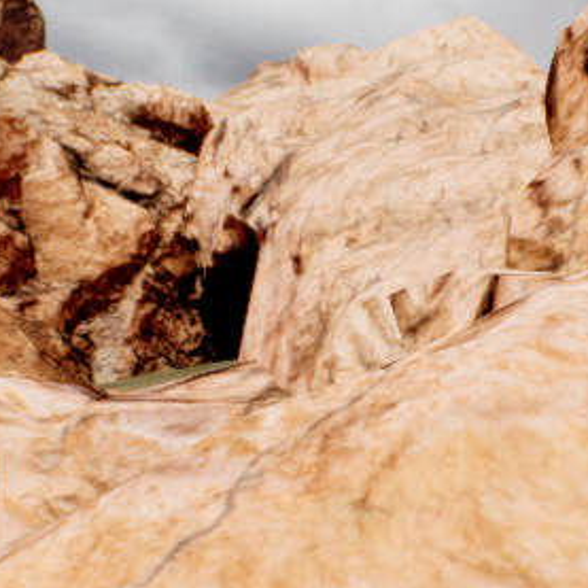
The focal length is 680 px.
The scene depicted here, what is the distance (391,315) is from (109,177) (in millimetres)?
15086

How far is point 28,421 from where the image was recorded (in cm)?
1343

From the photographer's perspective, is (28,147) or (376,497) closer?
(376,497)

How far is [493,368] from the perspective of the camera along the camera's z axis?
672 cm

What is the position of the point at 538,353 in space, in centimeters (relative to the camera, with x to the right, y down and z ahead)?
(249, 61, 654)

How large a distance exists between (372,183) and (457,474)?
11.0 m

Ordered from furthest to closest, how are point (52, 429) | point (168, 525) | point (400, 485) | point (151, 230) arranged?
point (151, 230)
point (52, 429)
point (168, 525)
point (400, 485)

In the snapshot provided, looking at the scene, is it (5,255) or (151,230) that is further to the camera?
(151,230)

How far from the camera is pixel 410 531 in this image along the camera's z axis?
5.73m

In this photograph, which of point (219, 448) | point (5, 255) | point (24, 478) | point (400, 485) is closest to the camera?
point (400, 485)

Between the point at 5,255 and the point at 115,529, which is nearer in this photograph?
the point at 115,529

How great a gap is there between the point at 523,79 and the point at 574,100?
12.1 ft

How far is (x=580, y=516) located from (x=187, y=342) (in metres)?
21.2

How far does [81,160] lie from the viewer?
24.1 m

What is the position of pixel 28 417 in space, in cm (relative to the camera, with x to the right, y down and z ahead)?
(-466, 231, 1358)

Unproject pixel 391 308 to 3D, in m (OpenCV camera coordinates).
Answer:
(1.81, 0.29, 12.10)

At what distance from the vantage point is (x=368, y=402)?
771 cm

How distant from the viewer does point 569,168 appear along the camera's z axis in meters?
11.8

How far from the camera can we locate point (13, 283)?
21.6 meters

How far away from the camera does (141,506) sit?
8202mm

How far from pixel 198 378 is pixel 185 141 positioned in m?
14.3

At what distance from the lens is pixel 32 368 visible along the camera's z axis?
2003 centimetres

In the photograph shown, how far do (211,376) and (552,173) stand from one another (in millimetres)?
8747
